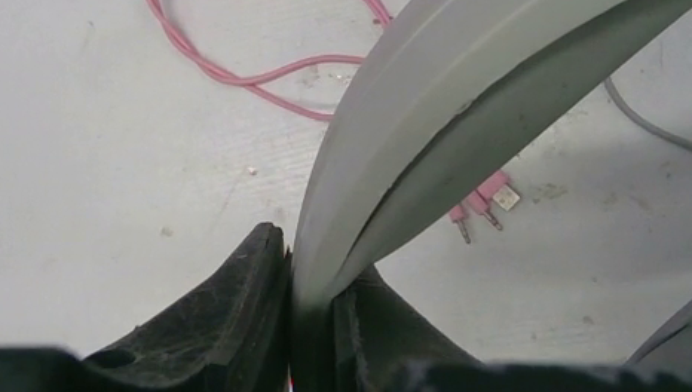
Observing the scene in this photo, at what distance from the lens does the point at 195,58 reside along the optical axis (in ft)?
1.34

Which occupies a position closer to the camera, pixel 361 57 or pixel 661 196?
pixel 661 196

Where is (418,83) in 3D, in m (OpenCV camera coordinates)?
(0.010, -0.016, 0.091)

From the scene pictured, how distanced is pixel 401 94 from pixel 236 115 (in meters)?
0.33

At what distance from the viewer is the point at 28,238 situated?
0.44 meters

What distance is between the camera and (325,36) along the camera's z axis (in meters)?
0.40

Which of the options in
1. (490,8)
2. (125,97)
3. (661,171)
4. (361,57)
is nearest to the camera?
(490,8)

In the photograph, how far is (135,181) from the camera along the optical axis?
42.5 cm

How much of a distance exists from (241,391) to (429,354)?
0.077 ft

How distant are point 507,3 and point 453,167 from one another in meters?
0.03

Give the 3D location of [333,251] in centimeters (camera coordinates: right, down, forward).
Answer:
(-0.2, 0.9, 10.2)

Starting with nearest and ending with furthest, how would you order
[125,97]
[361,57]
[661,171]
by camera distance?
[661,171] → [361,57] → [125,97]

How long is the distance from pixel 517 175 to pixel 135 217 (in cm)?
24.6

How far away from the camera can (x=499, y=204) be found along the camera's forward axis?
0.37 metres

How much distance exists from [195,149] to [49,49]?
0.439ft

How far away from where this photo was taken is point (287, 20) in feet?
1.32

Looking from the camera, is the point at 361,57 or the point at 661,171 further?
the point at 361,57

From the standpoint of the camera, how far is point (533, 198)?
36.9 centimetres

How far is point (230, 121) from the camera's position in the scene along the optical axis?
1.346 ft

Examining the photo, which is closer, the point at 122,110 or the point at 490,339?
the point at 490,339

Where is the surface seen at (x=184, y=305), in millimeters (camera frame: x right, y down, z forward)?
(-24, 16, 96)

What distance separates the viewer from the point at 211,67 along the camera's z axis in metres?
0.41

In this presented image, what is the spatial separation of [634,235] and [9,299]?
40.9 centimetres
